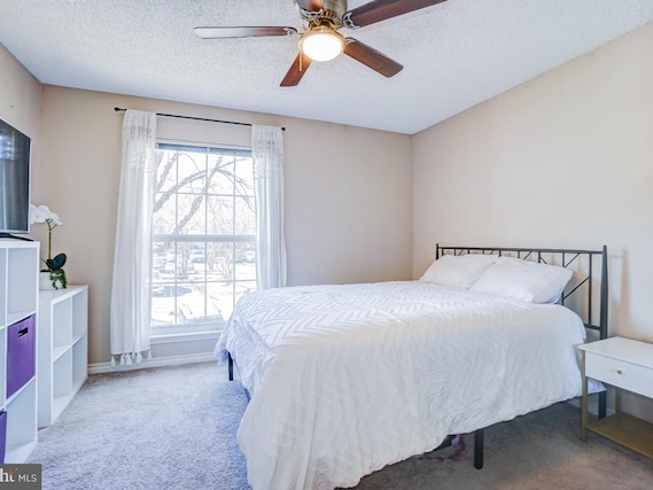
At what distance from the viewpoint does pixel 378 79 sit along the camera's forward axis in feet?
9.25

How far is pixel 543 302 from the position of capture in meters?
2.25

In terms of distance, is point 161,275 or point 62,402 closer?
point 62,402

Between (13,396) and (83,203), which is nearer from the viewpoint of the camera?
(13,396)

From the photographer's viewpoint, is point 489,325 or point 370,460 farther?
point 489,325

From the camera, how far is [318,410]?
1363mm

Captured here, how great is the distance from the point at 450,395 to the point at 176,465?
4.94 feet

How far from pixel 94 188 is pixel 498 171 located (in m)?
3.77

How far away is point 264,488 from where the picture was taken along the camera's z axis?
127 centimetres

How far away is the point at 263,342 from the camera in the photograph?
1.59 m

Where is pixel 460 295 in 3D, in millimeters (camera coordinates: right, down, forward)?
(982, 369, 2413)

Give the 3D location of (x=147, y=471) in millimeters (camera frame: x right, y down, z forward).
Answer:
(-943, 1192, 1757)

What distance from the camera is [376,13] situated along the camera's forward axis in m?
1.59

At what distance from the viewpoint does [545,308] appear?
2.08 meters

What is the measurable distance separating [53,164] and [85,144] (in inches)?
12.7

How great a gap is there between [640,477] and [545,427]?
504mm

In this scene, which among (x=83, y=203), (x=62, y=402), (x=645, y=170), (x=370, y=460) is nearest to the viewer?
(x=370, y=460)

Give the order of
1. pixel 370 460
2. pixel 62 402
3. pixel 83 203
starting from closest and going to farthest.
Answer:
pixel 370 460
pixel 62 402
pixel 83 203

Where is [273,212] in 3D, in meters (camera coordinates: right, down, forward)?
(-0.56, -0.34, 3.51)

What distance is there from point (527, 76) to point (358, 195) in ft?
6.54

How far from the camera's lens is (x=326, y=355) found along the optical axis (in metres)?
1.42

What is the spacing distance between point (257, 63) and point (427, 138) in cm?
232

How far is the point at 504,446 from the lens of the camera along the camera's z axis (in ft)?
6.39
